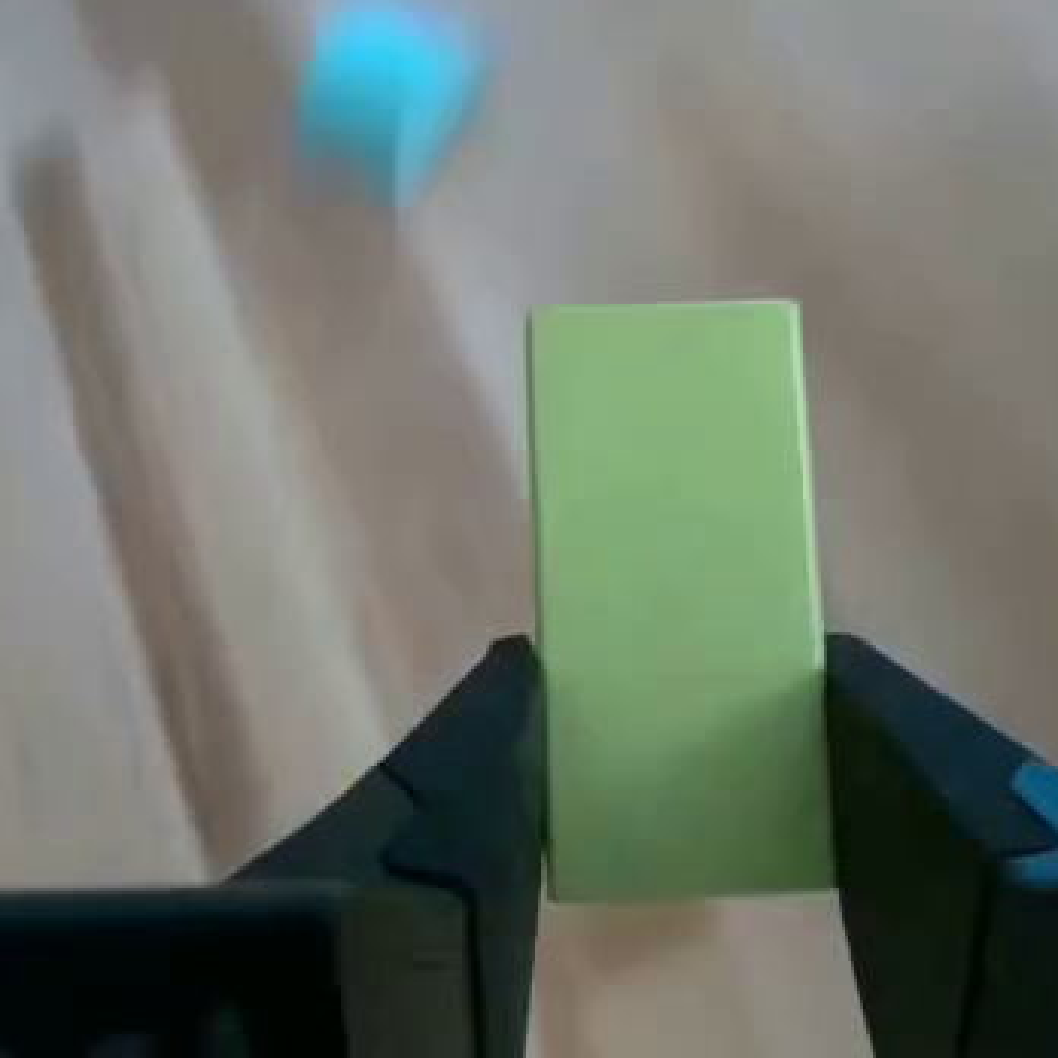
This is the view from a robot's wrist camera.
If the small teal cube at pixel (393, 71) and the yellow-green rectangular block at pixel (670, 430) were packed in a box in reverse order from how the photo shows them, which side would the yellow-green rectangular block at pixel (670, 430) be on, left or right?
Left.
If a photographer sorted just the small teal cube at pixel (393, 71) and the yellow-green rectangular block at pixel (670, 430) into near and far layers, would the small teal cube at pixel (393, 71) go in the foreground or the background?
The background.
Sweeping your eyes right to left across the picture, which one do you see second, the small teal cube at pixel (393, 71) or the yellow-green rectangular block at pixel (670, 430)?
The small teal cube.
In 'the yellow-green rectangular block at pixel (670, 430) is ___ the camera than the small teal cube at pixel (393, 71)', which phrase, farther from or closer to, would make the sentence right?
Closer to.
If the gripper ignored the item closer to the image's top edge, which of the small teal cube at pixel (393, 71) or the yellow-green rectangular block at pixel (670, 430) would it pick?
The yellow-green rectangular block.
